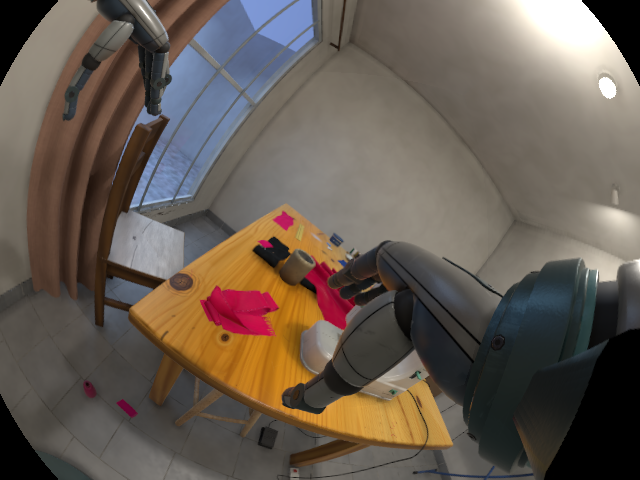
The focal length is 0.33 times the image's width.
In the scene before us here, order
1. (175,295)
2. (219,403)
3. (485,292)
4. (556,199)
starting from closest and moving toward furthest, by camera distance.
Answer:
(485,292) < (175,295) < (219,403) < (556,199)

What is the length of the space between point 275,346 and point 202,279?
192 millimetres

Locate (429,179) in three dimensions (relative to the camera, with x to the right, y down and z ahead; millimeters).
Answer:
(1152, -637, 1987)

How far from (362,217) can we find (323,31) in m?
1.78

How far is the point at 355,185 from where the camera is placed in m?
2.03

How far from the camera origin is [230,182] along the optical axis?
6.643 feet

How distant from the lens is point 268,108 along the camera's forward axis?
1.62m

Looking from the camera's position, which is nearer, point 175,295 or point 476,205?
point 175,295

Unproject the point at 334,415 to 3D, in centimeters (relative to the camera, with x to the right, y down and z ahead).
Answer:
(2.6, 31.7, 29.5)

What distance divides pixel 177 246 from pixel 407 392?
1.04m

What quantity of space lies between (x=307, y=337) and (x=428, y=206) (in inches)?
82.85

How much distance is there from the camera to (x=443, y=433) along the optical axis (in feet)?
1.25

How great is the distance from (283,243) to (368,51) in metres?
2.22

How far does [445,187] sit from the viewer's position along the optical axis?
78.85 inches

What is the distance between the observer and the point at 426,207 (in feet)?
6.78

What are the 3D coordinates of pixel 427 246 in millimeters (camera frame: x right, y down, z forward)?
(1199, 73, 2181)

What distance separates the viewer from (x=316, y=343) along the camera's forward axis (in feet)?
1.23

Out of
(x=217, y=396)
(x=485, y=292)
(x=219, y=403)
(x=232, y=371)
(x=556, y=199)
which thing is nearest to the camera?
(x=485, y=292)

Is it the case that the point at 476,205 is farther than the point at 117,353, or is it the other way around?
the point at 476,205

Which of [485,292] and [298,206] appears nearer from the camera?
[485,292]

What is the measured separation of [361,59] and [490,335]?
8.324 feet

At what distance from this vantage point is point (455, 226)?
6.936ft

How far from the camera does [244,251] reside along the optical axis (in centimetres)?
57.9
